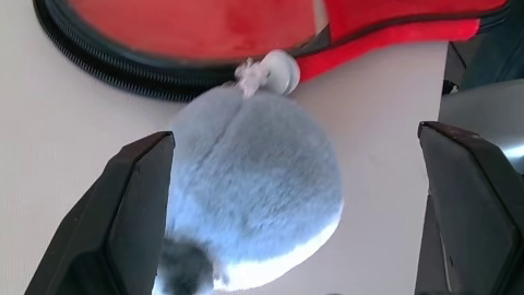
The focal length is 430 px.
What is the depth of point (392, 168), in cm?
22.6
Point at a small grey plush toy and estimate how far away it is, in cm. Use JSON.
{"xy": [257, 196], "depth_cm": 14.5}
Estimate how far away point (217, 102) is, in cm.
17.0
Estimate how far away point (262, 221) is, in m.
0.145
